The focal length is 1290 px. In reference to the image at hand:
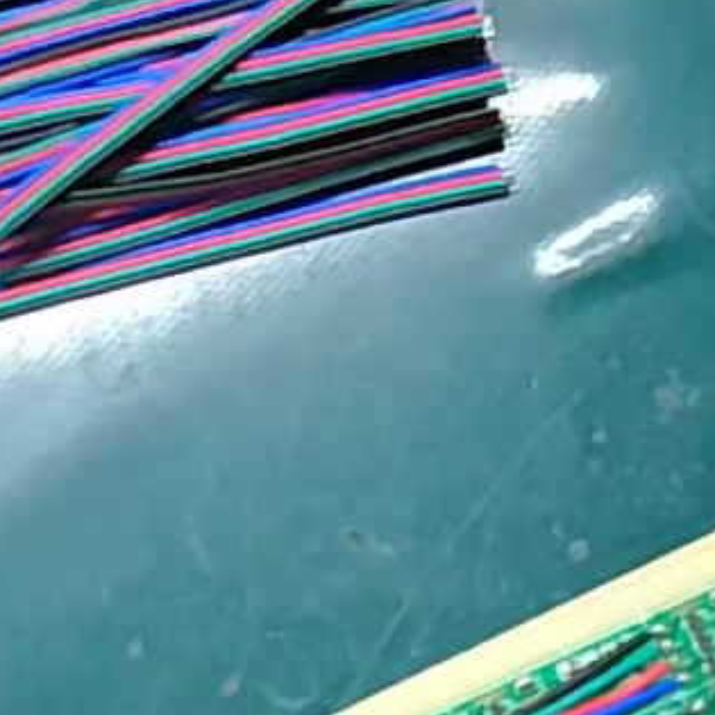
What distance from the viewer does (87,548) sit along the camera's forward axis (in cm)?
21.5

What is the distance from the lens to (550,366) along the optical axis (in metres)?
0.223

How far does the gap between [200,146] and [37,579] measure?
79mm

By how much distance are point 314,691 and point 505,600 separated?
3.4cm

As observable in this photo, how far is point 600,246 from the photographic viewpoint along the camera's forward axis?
228 millimetres

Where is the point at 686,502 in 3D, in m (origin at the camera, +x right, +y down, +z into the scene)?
(0.055, 0.024, 0.219)

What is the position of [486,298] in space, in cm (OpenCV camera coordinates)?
(2.3, -1.0, 22.6)

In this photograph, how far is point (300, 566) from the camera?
215mm

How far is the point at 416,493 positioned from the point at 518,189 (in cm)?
5.7

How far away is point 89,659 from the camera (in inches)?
8.31

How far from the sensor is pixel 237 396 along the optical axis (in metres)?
0.221

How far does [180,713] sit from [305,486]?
4.1 centimetres

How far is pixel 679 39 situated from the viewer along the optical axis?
238 millimetres

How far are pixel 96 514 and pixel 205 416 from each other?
0.080 ft

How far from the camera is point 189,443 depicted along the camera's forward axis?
21.9 centimetres

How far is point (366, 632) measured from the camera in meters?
0.213

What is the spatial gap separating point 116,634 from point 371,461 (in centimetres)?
5.1

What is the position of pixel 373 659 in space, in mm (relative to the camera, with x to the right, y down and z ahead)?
(2, 49, 212)
